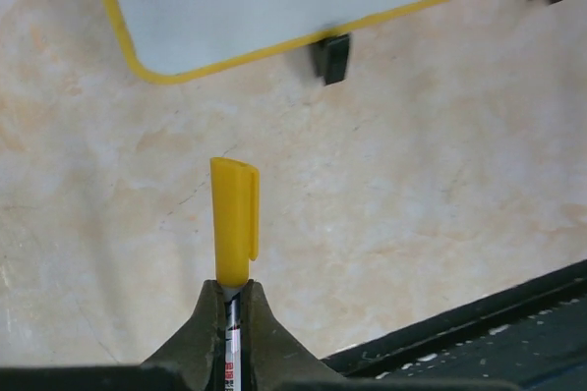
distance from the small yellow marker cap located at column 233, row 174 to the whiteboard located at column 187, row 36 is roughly 10.7cm
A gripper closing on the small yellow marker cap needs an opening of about 1.4cm.
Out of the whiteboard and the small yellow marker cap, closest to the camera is the small yellow marker cap.
